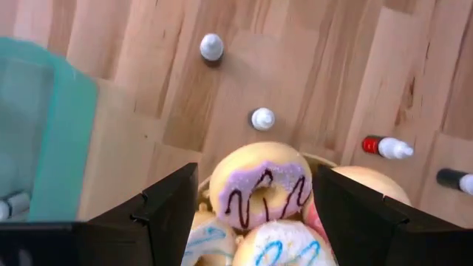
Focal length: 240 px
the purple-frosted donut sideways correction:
right 0.6 cm
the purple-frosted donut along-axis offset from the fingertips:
5.1 cm
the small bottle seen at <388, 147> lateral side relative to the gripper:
right
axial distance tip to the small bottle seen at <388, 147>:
8.7 cm
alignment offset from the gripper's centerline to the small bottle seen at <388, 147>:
right 11.5 cm; down 2.2 cm
